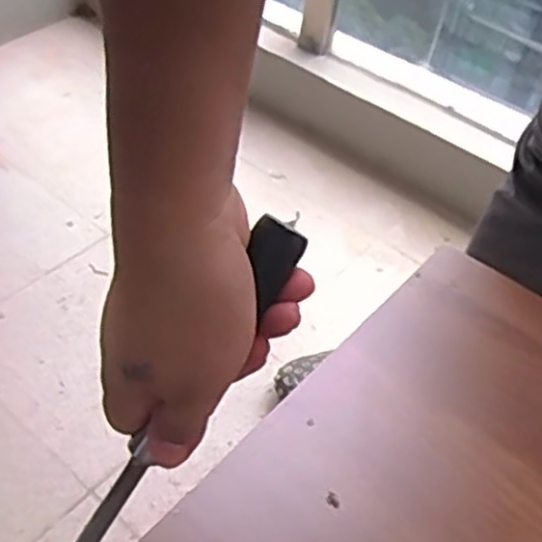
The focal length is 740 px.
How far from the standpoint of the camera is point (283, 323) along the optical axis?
0.332 m

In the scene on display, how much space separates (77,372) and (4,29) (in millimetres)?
788

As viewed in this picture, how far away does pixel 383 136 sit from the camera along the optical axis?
1.214 meters

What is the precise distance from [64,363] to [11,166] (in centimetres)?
40.6

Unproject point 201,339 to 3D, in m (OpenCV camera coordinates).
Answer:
(-0.028, 0.027, 0.286)

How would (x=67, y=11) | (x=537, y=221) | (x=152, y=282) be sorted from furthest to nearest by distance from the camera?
(x=67, y=11) > (x=537, y=221) > (x=152, y=282)

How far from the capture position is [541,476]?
1.614ft

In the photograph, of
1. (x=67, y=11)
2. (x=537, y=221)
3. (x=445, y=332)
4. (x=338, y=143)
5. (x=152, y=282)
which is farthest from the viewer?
(x=67, y=11)

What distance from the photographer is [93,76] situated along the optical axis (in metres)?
1.428

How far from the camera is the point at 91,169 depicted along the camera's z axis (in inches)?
47.97

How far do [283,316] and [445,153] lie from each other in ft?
3.058

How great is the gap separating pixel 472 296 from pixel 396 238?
0.592 meters

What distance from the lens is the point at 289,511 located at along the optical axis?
0.434 m

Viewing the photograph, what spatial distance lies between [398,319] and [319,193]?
64.9cm

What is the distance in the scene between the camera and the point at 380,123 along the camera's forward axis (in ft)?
3.997

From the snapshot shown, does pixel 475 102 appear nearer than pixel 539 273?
No

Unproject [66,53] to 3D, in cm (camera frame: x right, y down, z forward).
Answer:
(-41.1, -43.7, 143.9)

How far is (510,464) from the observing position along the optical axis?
489 millimetres

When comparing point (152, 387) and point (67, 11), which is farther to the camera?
point (67, 11)

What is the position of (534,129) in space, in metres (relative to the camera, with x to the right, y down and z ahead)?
(0.236, -0.128, 0.687)

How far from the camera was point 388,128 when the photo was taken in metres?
1.215

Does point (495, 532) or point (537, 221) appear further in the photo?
point (537, 221)

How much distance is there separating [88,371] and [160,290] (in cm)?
69.7
